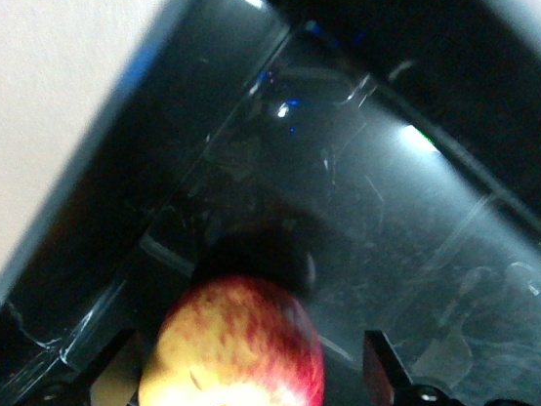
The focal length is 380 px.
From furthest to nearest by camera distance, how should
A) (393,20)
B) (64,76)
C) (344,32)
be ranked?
1. (64,76)
2. (344,32)
3. (393,20)

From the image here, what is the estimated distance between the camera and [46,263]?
14.0 cm

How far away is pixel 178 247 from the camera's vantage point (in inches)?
7.23

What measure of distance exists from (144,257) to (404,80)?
142 millimetres

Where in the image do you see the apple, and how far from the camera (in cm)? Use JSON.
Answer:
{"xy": [233, 362], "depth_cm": 12.3}

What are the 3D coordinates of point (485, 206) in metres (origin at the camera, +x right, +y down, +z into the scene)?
(0.096, 0.002, 0.166)

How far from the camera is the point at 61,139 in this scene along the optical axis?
175 mm

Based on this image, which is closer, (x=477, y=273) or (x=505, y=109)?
(x=505, y=109)

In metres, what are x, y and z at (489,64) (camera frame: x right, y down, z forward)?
(0.060, -0.038, 0.102)

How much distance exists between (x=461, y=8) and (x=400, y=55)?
38 millimetres

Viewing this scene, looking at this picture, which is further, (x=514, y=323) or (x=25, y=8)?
(x=514, y=323)

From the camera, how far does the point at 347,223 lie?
17.4cm

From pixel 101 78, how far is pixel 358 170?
0.392 ft

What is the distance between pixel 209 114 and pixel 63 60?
6.9cm

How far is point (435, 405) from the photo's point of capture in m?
0.10

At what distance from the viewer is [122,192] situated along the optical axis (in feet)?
0.48

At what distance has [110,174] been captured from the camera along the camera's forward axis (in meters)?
0.13

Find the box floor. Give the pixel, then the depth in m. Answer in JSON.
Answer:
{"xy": [399, 224], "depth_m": 0.173}

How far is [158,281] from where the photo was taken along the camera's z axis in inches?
7.48
